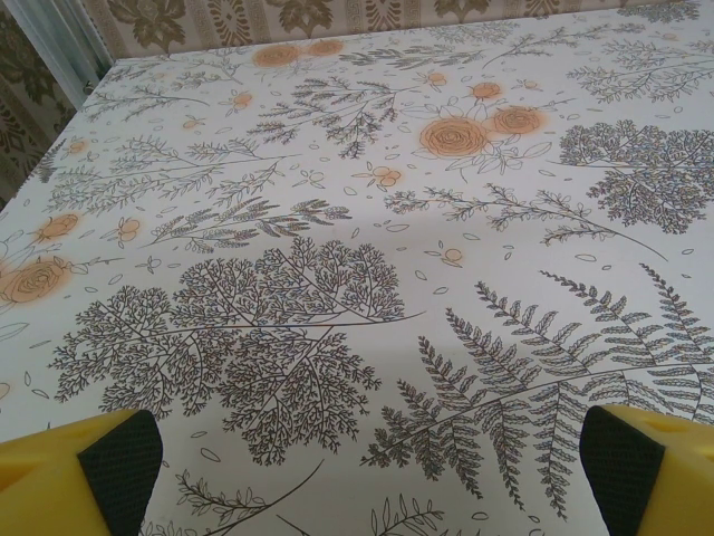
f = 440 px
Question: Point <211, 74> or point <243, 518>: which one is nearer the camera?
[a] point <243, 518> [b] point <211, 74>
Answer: a

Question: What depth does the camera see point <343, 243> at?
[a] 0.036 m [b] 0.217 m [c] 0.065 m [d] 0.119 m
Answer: b

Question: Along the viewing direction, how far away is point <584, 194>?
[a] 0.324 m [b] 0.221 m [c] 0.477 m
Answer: b

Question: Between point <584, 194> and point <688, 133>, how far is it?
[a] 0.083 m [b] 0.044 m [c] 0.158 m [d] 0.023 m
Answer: a

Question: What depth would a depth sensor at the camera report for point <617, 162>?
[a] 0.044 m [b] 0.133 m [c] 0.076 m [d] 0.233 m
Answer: d

